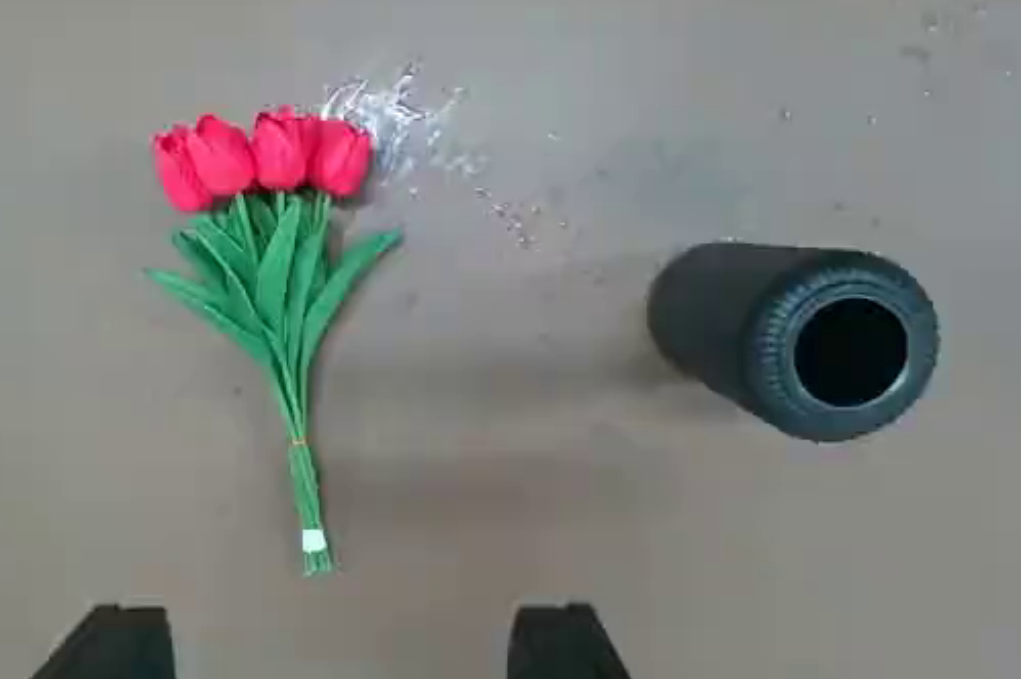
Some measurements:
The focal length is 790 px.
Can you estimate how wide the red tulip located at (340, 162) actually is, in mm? 37 mm.
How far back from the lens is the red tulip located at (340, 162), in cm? 51.2 cm.
